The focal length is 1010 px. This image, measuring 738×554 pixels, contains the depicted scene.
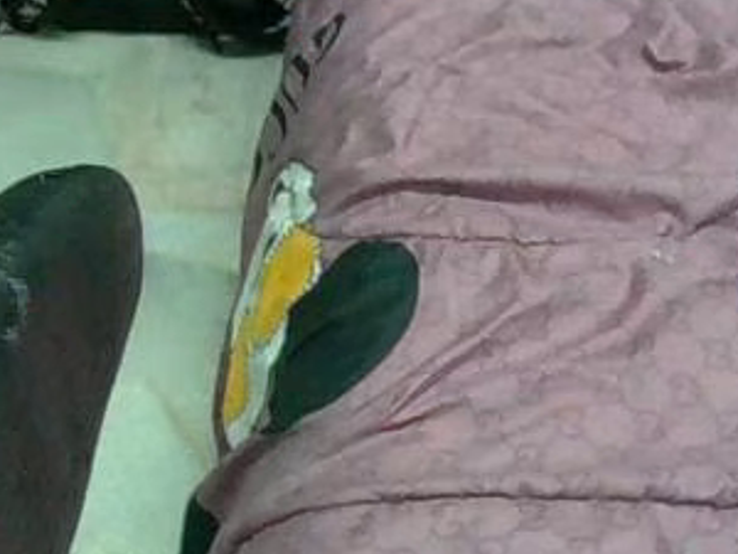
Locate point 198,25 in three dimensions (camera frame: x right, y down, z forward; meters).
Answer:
(-0.205, -0.301, 1.176)

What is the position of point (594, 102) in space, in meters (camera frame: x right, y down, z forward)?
(0.126, -0.098, 0.548)

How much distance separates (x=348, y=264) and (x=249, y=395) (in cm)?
11.2

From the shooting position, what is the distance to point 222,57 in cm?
118.5

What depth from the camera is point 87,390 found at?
91 mm

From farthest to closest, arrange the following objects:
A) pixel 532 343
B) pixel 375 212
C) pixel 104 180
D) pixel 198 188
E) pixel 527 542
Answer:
pixel 198 188 → pixel 375 212 → pixel 532 343 → pixel 527 542 → pixel 104 180

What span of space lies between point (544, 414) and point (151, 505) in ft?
1.72

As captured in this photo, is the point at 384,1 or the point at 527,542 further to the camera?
the point at 384,1

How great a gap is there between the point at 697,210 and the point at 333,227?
0.612 ft

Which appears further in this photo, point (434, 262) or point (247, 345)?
point (247, 345)

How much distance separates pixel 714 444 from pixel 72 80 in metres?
0.94

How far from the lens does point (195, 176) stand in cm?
107.3

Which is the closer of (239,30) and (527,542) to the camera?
(527,542)

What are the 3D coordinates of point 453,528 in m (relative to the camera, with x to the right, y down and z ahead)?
(0.033, 0.095, 0.398)

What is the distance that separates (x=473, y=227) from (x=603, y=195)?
6.7cm

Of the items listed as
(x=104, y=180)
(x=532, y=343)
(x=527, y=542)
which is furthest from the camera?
(x=532, y=343)

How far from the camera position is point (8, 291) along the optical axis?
7.2 cm

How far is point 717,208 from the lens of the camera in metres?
0.49

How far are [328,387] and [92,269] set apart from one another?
14.86 inches

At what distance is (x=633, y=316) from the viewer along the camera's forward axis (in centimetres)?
45.9

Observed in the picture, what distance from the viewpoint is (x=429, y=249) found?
19.39 inches

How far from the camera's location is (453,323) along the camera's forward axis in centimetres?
46.0

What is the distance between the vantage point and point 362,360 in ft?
1.52
